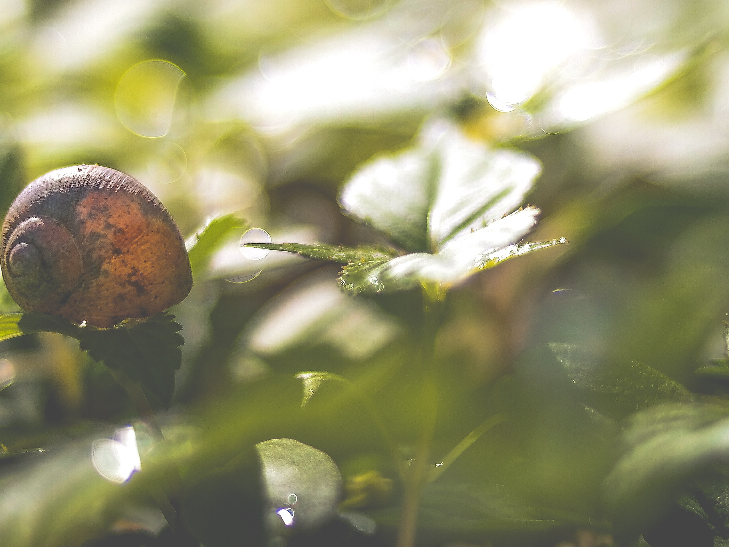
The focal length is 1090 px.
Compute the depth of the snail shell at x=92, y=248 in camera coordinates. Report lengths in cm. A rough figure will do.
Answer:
16 cm
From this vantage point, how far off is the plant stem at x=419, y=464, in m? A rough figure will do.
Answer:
0.16 m
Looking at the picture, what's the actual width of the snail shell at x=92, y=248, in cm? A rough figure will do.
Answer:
3 cm
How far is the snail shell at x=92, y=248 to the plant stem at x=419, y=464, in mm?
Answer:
59 mm
